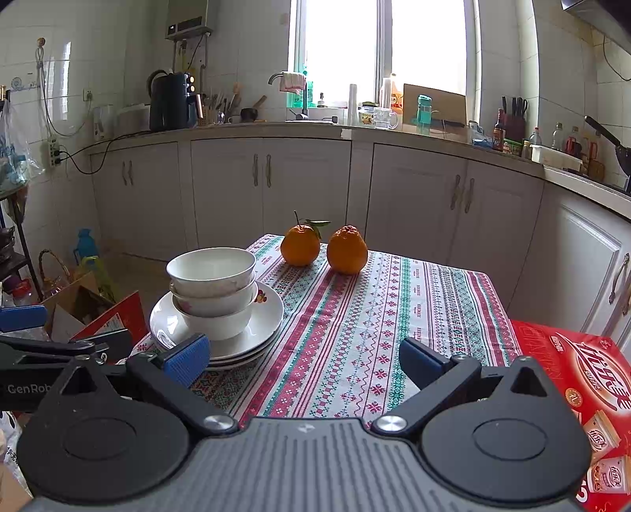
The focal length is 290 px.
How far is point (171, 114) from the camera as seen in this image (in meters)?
1.19

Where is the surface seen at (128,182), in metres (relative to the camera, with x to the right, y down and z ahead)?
(-1.004, -0.499, 1.394)

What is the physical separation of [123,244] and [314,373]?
5.725ft

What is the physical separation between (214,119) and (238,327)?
4.575ft

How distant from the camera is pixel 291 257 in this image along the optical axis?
579 mm

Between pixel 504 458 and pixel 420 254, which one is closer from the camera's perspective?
pixel 504 458

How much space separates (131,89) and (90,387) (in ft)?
7.28

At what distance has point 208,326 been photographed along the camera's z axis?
0.32m

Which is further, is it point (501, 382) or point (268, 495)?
point (501, 382)

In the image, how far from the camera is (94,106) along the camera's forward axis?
1281mm

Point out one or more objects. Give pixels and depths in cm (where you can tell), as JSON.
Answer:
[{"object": "red carton", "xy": [584, 370]}, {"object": "patterned tablecloth", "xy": [394, 307], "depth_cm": 48.1}]

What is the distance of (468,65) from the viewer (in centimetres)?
116.4

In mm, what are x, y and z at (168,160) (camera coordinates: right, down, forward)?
(-681, -546, 1277)

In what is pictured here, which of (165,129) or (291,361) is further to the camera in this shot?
(165,129)

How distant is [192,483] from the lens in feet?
0.12

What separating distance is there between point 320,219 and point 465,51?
1.33 metres

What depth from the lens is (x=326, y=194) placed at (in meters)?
1.18

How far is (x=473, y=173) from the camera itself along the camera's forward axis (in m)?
0.96
